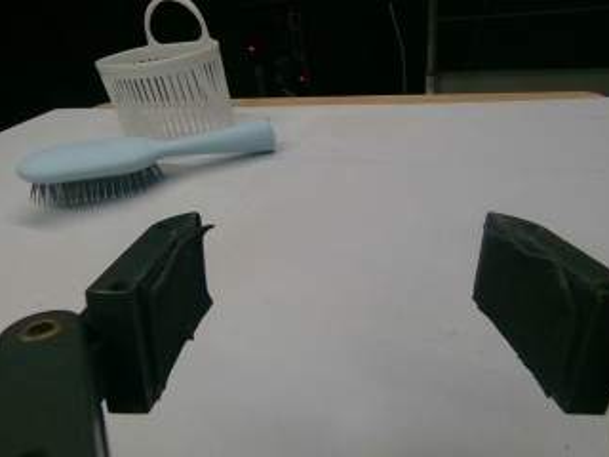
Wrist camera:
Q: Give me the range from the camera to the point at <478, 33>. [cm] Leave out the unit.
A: 144.4
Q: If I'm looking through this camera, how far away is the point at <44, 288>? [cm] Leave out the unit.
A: 26.5
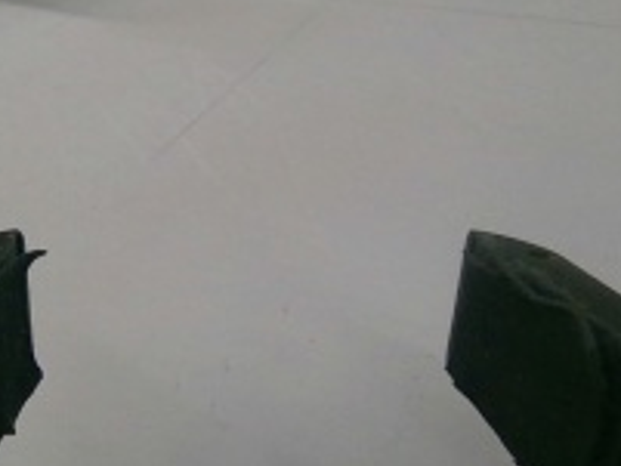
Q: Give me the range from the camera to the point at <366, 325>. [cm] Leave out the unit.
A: 17.1
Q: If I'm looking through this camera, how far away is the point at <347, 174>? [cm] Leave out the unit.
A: 21.6
